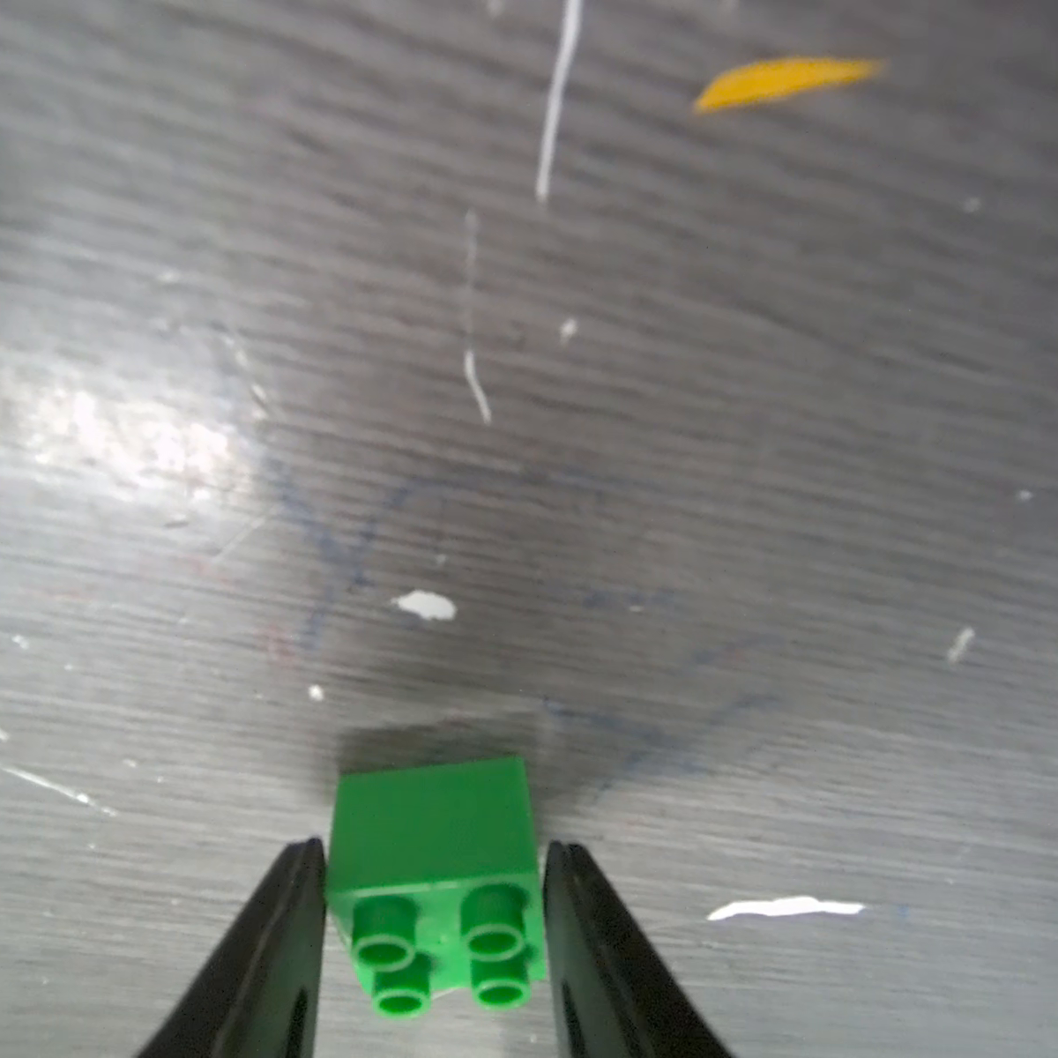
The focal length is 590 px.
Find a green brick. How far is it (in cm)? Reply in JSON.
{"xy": [433, 887], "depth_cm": 8.6}
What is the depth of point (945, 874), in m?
0.122
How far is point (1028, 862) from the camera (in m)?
0.120
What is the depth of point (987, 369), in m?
0.067
